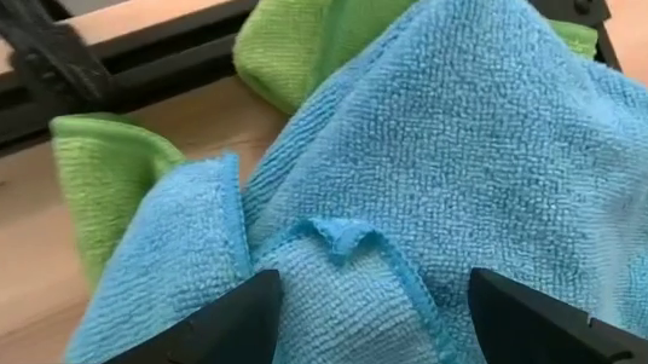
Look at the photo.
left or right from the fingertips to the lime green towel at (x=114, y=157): Left.
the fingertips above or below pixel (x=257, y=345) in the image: Above.
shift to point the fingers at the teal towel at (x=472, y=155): 1.0 inches right, then 1.3 inches up.
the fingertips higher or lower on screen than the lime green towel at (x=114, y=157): Lower.
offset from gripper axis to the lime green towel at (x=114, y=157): 3.1 inches left, then 1.2 inches up.
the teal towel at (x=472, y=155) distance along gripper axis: 0.6 inches.
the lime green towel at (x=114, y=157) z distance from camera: 4.6 inches.
